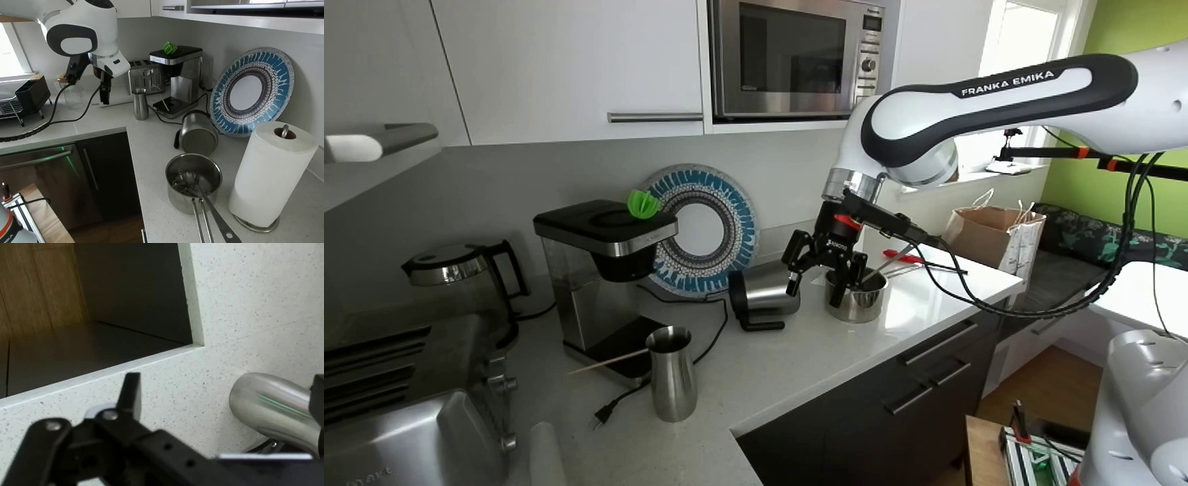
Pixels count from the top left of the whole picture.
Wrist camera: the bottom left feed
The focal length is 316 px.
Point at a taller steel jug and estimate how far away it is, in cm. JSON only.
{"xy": [271, 406], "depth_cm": 42.5}
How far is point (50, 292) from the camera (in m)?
1.214
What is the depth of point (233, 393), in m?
0.472
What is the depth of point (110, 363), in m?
0.468
